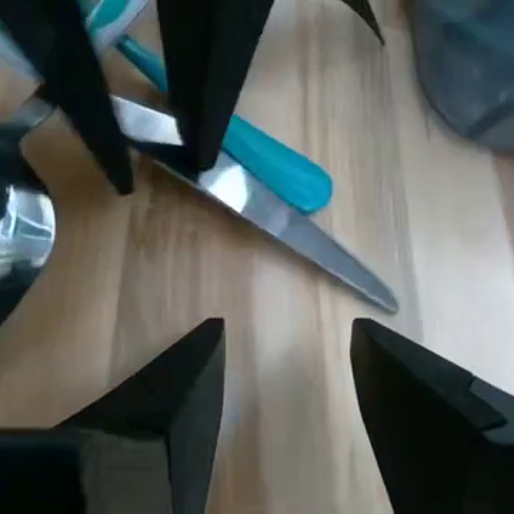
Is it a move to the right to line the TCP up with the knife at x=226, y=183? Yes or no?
No
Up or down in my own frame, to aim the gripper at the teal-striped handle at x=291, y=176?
Up
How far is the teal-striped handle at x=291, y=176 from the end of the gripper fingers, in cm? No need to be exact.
5 centimeters
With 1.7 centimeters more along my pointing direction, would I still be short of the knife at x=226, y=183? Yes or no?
Yes
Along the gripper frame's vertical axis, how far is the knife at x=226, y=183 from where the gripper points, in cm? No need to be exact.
3 centimeters up
